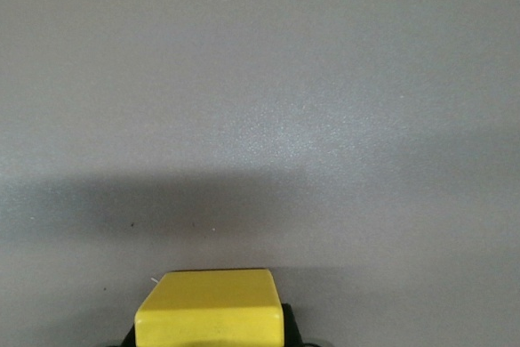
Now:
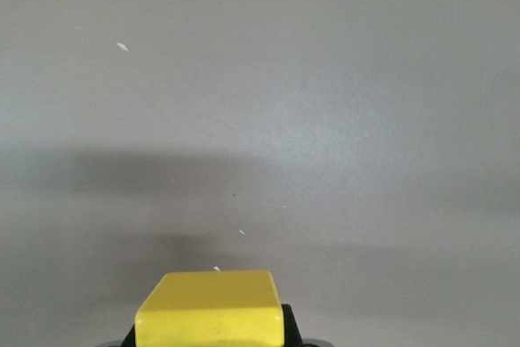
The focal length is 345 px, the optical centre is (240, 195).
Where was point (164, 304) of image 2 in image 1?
moved
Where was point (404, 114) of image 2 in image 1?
[372, 51]
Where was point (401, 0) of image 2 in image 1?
out of view
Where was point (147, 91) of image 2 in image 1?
out of view
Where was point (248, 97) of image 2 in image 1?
[119, 70]
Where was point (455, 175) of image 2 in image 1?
[474, 134]
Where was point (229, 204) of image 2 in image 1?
[123, 243]
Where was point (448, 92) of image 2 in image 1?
[435, 5]
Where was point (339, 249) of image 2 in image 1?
[311, 285]
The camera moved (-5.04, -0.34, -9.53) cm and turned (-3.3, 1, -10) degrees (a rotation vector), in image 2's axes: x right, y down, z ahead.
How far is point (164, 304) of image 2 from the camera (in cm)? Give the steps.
Same point in image 1: it moved, so can't triangulate
Depth by eye ≈ 12.5 cm
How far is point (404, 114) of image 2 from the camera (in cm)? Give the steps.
Same point in image 1: (372, 51)
Lens distortion: small
Corrected for the turn = (372, 51) rotated by (3.3, -1, 10) degrees = (393, 54)
Disparity in y = 54 - 114 = -60 px
Pixels from centre = 54 - 195 = -141 px
Depth = (focal length * move down - pixels from centre * move ahead) / disparity = (345 * (-0.34) - (-141) * (-9.53)) / (-60) = (-117.3 - 1343.73) / (-60) = -1461.03 / (-60) = 24.4 cm
